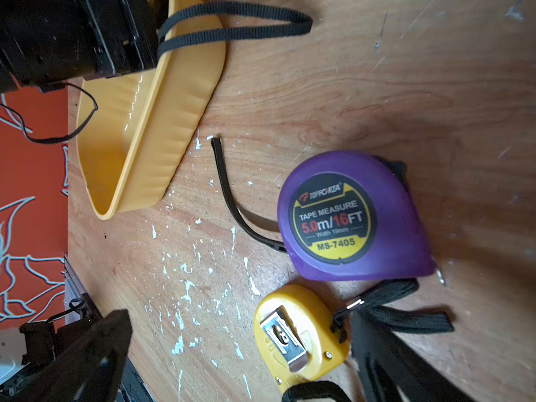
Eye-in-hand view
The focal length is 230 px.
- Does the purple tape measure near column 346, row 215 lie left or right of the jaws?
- Right, that's it.
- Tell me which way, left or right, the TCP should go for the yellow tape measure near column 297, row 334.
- That's right.
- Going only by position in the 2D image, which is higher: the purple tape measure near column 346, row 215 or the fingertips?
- In the 2D image, the purple tape measure near column 346, row 215 appears higher than the fingertips.
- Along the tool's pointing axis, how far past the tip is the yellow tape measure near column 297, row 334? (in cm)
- Close to 3.1 cm.
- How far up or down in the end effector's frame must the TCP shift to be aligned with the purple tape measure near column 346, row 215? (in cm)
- It's 3.0 cm up in the gripper's frame.
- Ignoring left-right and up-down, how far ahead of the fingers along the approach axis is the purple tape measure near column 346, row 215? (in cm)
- Roughly 3.4 cm.
